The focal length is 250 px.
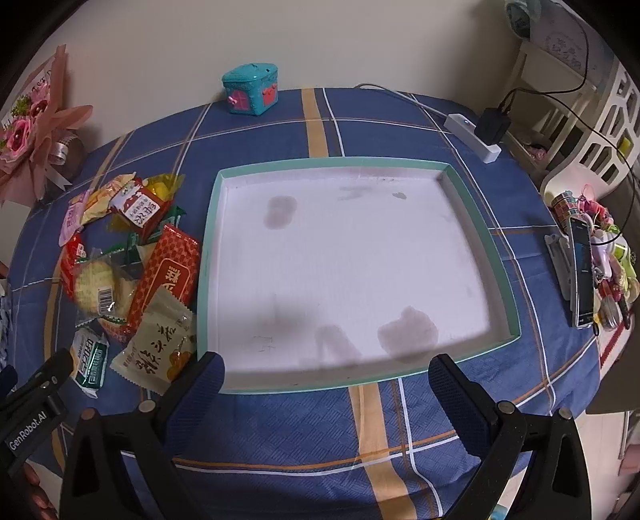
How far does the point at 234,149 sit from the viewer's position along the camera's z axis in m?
0.301

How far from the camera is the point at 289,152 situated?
29.7cm

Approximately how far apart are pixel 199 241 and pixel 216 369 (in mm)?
180

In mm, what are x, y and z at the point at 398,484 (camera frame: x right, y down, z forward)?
(63, 172, 148)

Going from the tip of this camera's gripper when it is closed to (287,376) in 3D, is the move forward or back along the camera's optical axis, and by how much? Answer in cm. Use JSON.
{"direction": "forward", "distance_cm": 6.2}

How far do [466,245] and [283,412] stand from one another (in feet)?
0.844

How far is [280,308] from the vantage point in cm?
21.4

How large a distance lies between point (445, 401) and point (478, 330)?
0.543 feet

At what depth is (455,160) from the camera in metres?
0.318

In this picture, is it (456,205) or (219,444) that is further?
(456,205)

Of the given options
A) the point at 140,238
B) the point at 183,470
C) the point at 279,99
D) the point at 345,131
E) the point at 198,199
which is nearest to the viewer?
the point at 183,470

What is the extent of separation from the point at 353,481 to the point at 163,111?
687 millimetres

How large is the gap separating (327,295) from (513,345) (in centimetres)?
21.4

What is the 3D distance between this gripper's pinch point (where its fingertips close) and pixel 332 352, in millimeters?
76

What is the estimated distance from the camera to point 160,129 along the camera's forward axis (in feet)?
1.132

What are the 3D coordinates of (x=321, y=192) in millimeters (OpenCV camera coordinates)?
(-3, -101, 268)

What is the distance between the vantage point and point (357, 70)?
0.369 meters

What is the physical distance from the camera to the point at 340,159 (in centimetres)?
26.0

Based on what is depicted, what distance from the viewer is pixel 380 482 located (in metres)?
0.149

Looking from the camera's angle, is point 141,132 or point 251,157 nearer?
point 251,157

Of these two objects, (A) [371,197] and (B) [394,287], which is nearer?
(B) [394,287]

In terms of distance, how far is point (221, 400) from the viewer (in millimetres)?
177

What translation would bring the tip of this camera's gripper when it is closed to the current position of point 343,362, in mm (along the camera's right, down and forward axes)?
(15, 31, 69)

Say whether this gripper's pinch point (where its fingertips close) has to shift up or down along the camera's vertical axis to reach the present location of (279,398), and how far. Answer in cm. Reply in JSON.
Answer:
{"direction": "down", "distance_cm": 5.9}

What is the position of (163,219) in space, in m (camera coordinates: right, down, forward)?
(-0.172, -0.066, 0.217)

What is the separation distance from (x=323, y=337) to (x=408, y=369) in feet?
0.263

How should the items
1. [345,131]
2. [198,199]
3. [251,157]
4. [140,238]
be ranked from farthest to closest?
[345,131] > [251,157] > [198,199] > [140,238]
